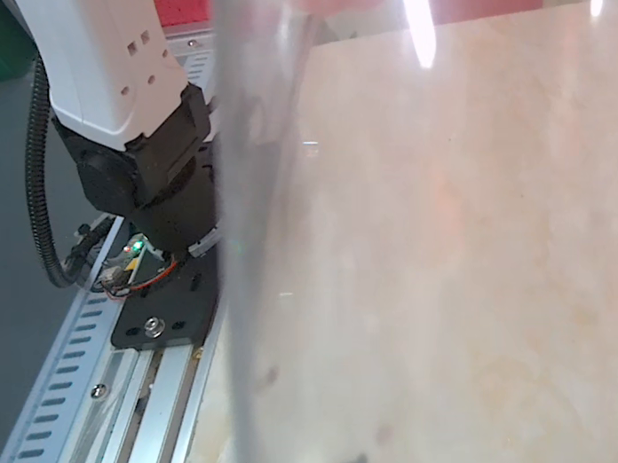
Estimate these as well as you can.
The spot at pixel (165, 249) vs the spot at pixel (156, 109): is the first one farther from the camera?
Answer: yes
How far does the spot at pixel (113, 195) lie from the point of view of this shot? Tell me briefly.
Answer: Somewhere near 46.3 cm.
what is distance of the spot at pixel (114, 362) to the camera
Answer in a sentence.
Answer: It's 51.4 cm away.
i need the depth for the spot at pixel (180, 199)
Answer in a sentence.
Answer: It's 49.1 cm away.
